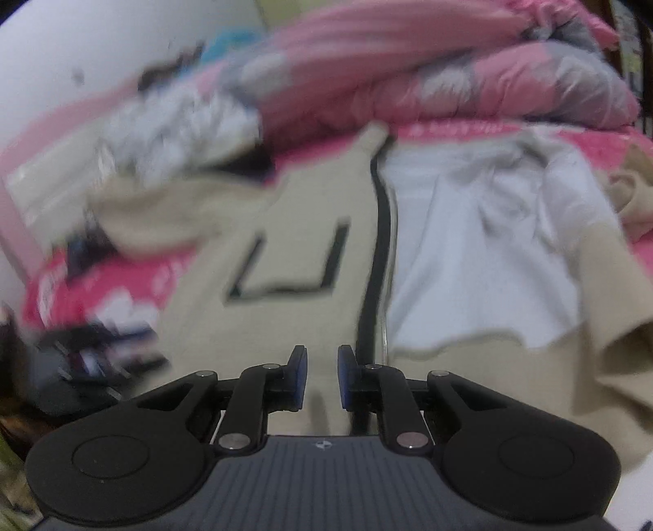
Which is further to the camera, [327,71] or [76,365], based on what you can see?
[327,71]

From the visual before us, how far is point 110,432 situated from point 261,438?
0.120 ft

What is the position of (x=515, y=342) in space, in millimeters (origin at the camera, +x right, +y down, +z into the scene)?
(116, 38, 157)

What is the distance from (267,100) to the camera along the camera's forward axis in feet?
1.957

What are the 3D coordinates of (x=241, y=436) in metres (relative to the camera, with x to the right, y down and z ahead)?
(-0.019, 0.034, 0.059)

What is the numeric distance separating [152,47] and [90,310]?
1597 mm

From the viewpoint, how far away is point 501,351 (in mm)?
159

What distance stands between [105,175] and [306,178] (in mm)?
412

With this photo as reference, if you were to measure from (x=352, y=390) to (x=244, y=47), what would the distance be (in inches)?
30.88

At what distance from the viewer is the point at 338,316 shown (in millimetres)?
228

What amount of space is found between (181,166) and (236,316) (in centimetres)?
34.8

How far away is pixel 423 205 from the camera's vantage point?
321mm

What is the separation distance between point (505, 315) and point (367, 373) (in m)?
0.127

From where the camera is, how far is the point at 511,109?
502mm

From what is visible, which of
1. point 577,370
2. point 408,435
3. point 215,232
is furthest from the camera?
point 215,232

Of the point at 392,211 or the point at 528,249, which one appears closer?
the point at 528,249

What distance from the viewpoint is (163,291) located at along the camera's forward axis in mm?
357

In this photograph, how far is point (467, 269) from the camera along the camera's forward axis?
0.212 metres

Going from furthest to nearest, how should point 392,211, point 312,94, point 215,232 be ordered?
point 312,94 > point 215,232 > point 392,211

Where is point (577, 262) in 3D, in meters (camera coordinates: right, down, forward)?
(0.163, -0.011, 0.147)

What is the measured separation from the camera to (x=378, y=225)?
0.315m

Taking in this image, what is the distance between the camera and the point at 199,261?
1.185 ft

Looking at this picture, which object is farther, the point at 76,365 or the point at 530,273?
the point at 76,365
